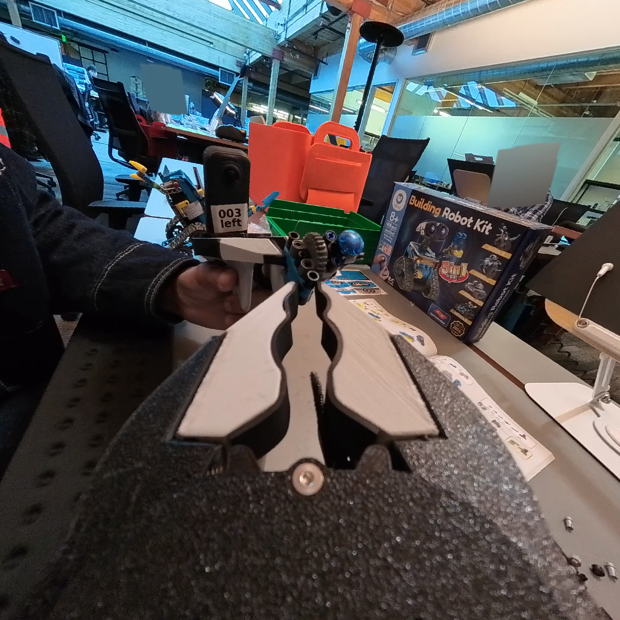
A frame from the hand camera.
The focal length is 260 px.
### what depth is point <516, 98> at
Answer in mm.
3760 millimeters

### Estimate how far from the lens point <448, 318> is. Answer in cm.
52.4 centimeters

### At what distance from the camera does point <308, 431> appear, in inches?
10.8 inches

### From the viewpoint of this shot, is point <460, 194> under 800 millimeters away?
no

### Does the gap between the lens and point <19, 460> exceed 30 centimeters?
no

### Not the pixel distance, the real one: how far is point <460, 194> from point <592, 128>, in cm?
252.2 centimeters

